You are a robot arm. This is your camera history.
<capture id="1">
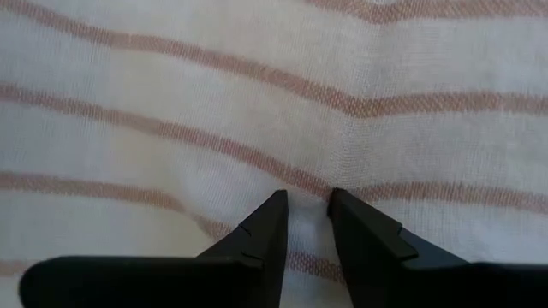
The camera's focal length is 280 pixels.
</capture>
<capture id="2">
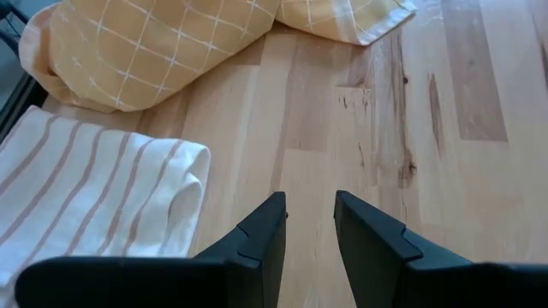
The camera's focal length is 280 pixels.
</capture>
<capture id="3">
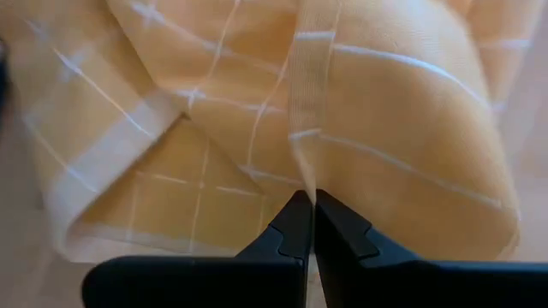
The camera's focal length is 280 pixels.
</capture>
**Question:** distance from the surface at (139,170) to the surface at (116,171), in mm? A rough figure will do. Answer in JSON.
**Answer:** {"estimate_mm": 11}

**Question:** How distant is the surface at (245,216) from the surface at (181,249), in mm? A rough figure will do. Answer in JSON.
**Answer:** {"estimate_mm": 38}

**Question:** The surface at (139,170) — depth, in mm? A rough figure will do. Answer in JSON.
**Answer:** {"estimate_mm": 146}

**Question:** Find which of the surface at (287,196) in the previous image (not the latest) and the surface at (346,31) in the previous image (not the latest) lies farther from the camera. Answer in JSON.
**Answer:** {"estimate": "surface at (346,31) in the previous image (not the latest)"}

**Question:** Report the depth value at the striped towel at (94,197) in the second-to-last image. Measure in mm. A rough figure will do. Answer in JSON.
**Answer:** {"estimate_mm": 275}

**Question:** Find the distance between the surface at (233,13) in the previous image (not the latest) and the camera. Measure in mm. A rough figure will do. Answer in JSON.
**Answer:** {"estimate_mm": 323}

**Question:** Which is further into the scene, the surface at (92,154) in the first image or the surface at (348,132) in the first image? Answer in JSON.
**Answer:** {"estimate": "surface at (92,154) in the first image"}

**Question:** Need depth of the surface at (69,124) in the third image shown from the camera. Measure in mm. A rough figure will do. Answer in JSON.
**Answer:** {"estimate_mm": 134}

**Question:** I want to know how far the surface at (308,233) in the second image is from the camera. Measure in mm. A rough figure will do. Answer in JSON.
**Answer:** {"estimate_mm": 254}

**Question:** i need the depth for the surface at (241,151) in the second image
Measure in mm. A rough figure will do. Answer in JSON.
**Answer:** {"estimate_mm": 294}

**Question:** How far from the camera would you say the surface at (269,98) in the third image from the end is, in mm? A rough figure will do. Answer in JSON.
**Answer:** {"estimate_mm": 107}

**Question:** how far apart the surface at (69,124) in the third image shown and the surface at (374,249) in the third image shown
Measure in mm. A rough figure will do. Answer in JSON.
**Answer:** {"estimate_mm": 147}

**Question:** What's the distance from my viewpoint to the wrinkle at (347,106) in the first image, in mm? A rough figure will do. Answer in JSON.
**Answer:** {"estimate_mm": 101}

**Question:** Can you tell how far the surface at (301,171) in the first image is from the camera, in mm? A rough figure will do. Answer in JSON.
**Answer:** {"estimate_mm": 107}

